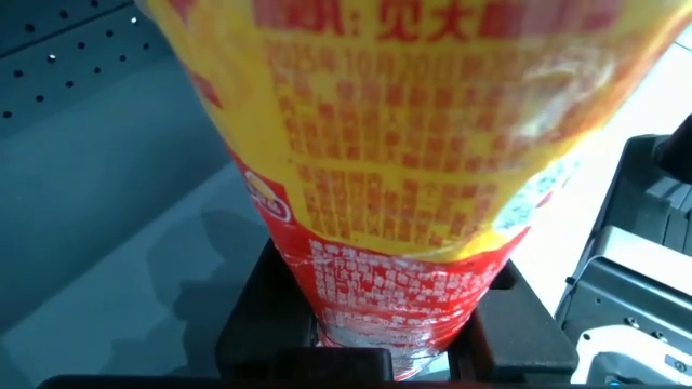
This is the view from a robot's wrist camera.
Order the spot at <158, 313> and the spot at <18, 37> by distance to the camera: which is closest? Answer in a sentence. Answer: It's the spot at <158, 313>.
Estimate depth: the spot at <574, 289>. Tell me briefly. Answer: About 35.2 centimeters from the camera.
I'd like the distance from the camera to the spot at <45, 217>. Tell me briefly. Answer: Somewhere near 24.0 centimeters.
